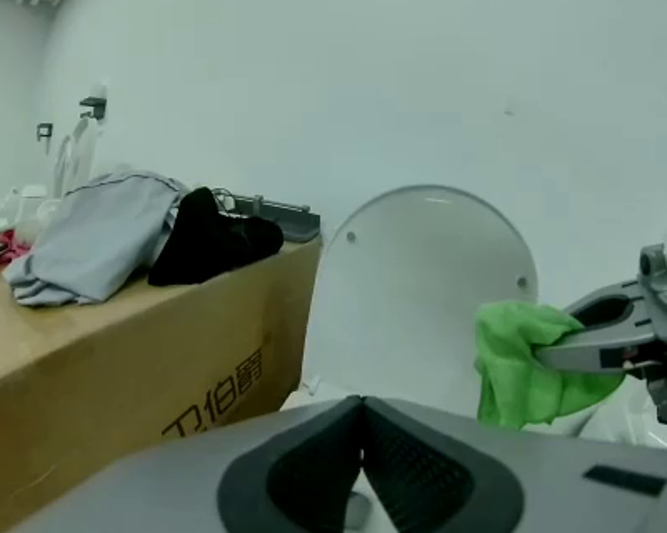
How far off is the surface at 466,219 from whoever took this picture?
[A] 171 mm [B] 330 mm
[B] 330 mm
How far off is the cloth seen at 524,355 from whoever took this picture?
[A] 173 mm [B] 246 mm
[A] 173 mm
How far off is the surface at 521,397 from whoever took this picture?
[A] 102 mm [B] 60 mm [C] 175 mm
[C] 175 mm
How far off is the surface at 471,172 from whoever took this picture?
[A] 495 mm [B] 227 mm [C] 153 mm [D] 335 mm
[A] 495 mm
How far off is the surface at 454,338 from whoever took this picture?
[A] 190 mm [B] 359 mm [C] 681 mm
[B] 359 mm
How far off is the surface at 567,214 from whoever took this picture?
[A] 435 mm [B] 854 mm
[A] 435 mm
